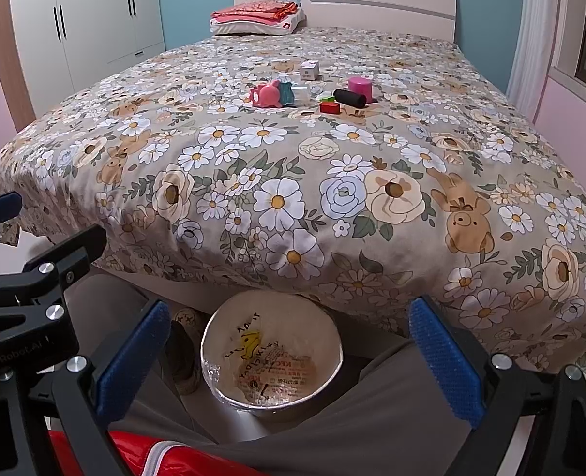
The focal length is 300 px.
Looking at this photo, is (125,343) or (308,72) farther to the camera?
(308,72)

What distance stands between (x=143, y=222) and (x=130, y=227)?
4.4cm

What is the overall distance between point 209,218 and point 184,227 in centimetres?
4.7

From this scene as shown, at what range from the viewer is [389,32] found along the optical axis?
5.704ft

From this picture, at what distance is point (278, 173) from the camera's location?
1.373 ft

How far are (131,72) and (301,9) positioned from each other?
1.399 m

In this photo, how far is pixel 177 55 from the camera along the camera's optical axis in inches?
52.43

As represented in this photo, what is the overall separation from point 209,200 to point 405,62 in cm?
112.8

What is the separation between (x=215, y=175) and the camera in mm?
435

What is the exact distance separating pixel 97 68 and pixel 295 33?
165.5 cm

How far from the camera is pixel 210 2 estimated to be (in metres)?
1.984

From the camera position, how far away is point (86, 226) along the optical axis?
0.540 metres

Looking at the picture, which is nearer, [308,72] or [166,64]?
[308,72]

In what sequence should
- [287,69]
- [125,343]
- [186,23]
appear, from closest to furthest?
1. [125,343]
2. [287,69]
3. [186,23]

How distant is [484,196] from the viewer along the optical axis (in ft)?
1.259

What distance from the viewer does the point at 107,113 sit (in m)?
0.674

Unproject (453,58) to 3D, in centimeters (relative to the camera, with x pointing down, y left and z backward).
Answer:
(-99.3, -91.2, -126.4)

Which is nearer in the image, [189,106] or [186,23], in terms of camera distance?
[189,106]

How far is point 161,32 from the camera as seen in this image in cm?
226.8

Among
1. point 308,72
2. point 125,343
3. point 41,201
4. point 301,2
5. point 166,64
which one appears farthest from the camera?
point 301,2

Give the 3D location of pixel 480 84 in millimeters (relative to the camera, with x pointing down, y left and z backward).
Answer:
(-595, -750, -886)

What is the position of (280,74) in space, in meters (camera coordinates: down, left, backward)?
(-0.511, 0.038, -0.829)

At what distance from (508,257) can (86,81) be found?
8.904 ft
